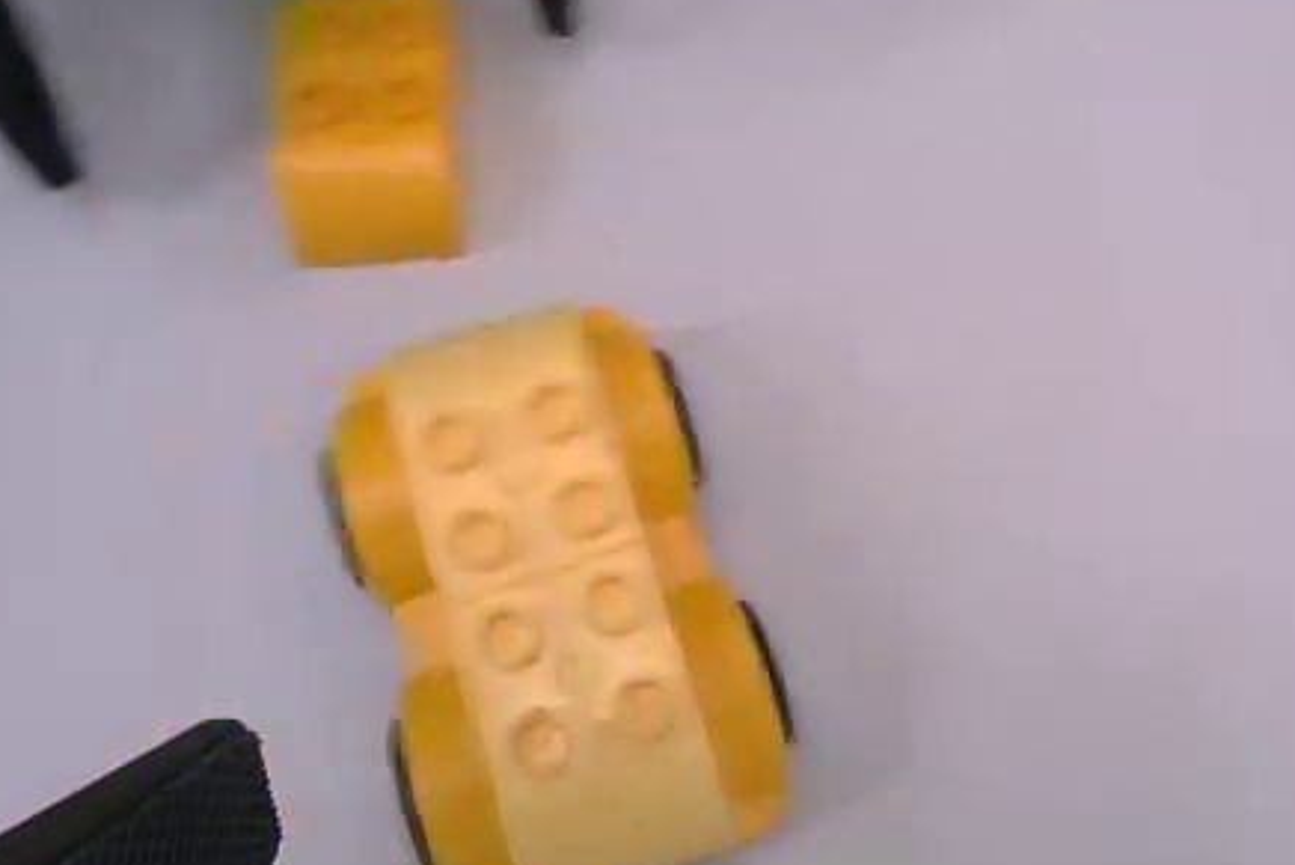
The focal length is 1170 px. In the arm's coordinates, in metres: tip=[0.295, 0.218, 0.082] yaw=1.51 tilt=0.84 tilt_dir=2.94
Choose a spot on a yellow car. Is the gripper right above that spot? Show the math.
Yellow car: pixel (589, 738)
Going straight down, the gripper lands at: (743, 795)
Offset right in the image ≈ -0.024 m
Offset up in the image ≈ 0.008 m
Image right, in the arm's axes = (cos(yaw), sin(yaw)) = (cos(1.51), sin(1.51)) = (0.061, 0.998)
Image up, in the arm's axes = (-sin(yaw), cos(yaw)) = (-0.998, 0.061)
Move = offset right × image right + offset up × image up = -0.024 × (0.061, 0.998) + 0.008 × (-0.998, 0.061) = (-0.009, -0.023) m
Target = tip + move = (0.295, 0.218) + (-0.009, -0.023) = (0.286, 0.195) m
Length of the move = √((-0.009)² + (-0.023)²) = 0.025 m
Lined up (within 0.02 m)? 0.025 ≥ 0.02, so no
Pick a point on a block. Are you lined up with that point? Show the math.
Block: pixel (363, 159)
Going straight down, the gripper lands at: (743, 795)
Offset right in the image ≈ -0.071 m
Offset up in the image ≈ 0.109 m
Image right, in the arm's axes = (cos(yaw), sin(yaw)) = (cos(1.51), sin(1.51)) = (0.061, 0.998)
Image up, in the arm's axes = (-sin(yaw), cos(yaw)) = (-0.998, 0.061)
Move = offset right × image right + offset up × image up = -0.071 × (0.061, 0.998) + 0.109 × (-0.998, 0.061) = (-0.113, -0.064) m
Target = tip + move = (0.295, 0.218) + (-0.113, -0.064) = (0.182, 0.154) m
Length of the move = √((-0.113)² + (-0.064)²) = 0.130 m
Lined up (within 0.02 m)? 0.130 ≥ 0.02, so no
